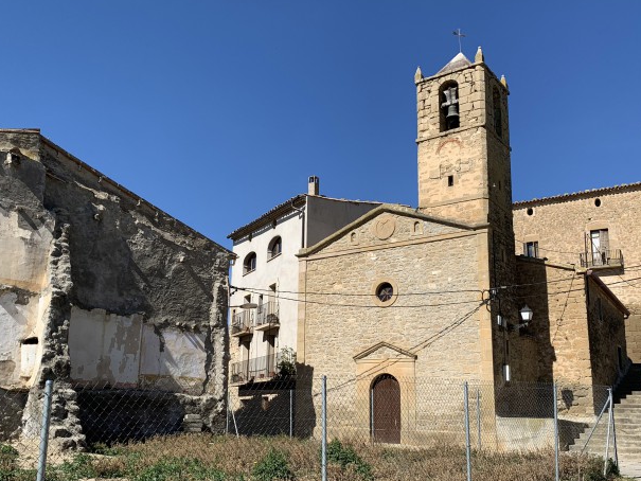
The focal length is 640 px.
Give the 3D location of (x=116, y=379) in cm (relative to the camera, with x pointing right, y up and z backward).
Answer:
(-524, -358, -1634)

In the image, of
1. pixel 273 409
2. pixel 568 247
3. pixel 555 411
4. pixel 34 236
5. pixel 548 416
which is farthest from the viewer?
pixel 568 247

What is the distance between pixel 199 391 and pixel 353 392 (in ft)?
17.5

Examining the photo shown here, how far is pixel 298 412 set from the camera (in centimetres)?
2146

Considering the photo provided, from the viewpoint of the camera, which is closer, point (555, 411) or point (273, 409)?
point (555, 411)

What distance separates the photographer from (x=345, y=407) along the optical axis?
2083cm

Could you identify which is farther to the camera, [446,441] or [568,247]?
[568,247]

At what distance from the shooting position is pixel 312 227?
2853 centimetres

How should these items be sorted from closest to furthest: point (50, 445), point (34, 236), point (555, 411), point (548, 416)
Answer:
point (555, 411)
point (50, 445)
point (34, 236)
point (548, 416)

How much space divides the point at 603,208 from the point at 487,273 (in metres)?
16.1

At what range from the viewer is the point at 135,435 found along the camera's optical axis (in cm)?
1602

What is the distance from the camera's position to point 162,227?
18.8 metres

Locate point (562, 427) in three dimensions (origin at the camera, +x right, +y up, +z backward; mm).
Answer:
(6350, -4916, -16612)

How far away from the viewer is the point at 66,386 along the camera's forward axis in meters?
14.0

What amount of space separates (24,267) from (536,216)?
2676 centimetres

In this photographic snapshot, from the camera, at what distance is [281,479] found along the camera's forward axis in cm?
906

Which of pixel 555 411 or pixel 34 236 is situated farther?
pixel 34 236

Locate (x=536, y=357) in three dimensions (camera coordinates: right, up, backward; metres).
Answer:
(7.46, -4.04, -21.92)

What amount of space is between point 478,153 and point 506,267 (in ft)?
13.0

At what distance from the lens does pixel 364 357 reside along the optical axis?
20991 mm

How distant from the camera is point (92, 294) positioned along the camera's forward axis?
53.4 ft

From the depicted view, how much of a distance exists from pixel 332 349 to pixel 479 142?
8579 mm

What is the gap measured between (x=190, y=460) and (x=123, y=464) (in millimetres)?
1144
